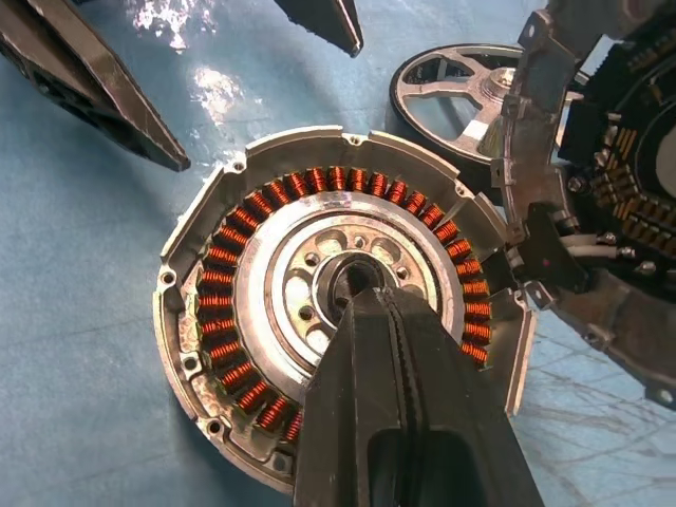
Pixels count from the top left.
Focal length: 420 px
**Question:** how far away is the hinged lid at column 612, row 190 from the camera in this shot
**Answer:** 4 inches

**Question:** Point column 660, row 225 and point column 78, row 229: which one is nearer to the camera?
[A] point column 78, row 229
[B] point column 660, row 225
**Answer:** [B] point column 660, row 225

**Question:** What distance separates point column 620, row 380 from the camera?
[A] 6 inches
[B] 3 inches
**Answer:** [A] 6 inches

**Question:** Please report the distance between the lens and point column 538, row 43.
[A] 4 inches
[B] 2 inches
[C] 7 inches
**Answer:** [A] 4 inches

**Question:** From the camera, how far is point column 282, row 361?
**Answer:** 4 inches

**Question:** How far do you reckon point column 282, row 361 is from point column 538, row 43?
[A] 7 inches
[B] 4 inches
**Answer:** [B] 4 inches

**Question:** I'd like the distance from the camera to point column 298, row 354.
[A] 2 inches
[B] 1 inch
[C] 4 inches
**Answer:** [C] 4 inches

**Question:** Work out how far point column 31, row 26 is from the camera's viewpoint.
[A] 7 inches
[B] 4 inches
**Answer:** [B] 4 inches

